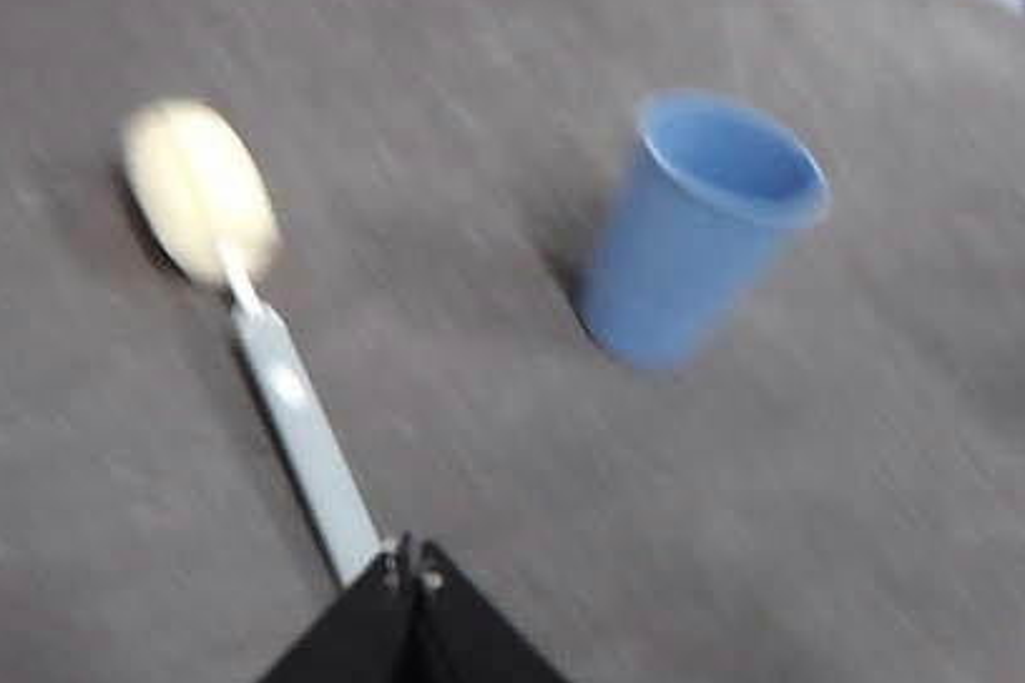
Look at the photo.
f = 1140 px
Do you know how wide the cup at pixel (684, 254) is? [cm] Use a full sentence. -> A grasp on the cup at pixel (684, 254) requires a jaw opening of about 7 centimetres.
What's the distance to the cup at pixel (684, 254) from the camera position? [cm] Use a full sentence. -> The range from the camera to the cup at pixel (684, 254) is 47 centimetres.
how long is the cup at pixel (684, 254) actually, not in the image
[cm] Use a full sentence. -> The actual length of the cup at pixel (684, 254) is close to 12 centimetres.
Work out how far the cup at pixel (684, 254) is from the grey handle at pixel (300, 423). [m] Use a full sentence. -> Going straight from the cup at pixel (684, 254) to the grey handle at pixel (300, 423) covers 0.17 metres.
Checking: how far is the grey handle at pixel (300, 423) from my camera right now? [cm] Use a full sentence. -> Measured from the camera, the grey handle at pixel (300, 423) is 44 centimetres away.
